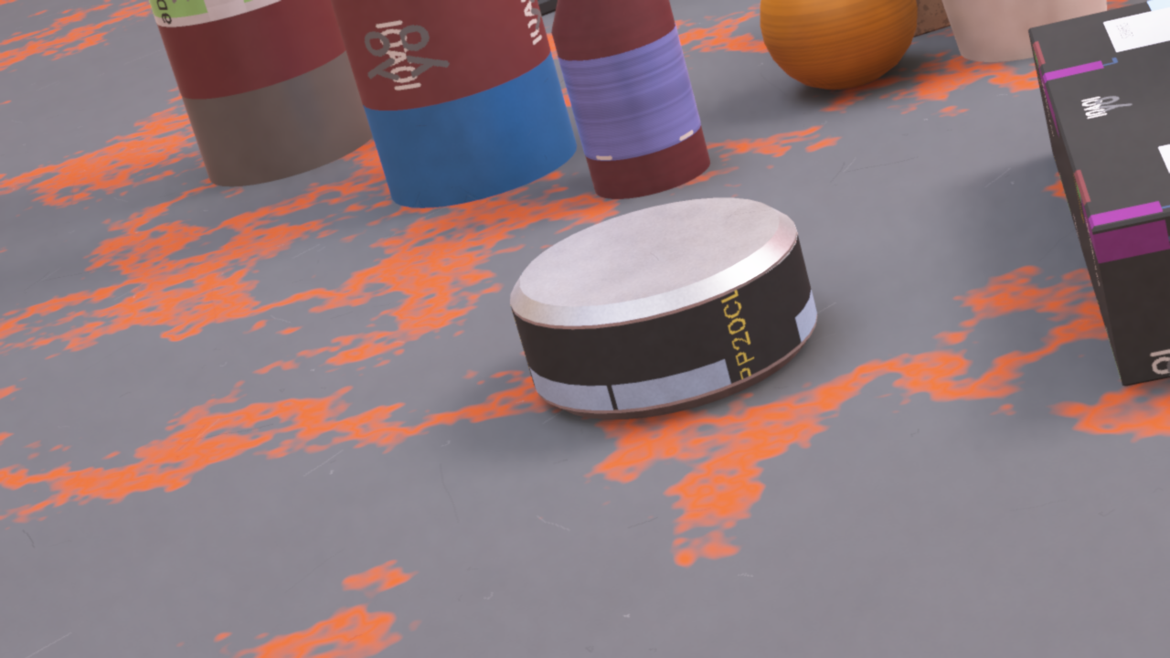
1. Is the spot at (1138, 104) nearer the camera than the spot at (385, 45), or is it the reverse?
The spot at (1138, 104).
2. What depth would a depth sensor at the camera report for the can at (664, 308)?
Approx. 62.8 cm.
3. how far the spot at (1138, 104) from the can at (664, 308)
Approx. 14.5 cm.
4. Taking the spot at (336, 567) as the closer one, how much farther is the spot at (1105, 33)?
Approx. 10.9 cm.
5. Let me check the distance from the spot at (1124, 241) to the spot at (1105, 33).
Approx. 16.5 cm.
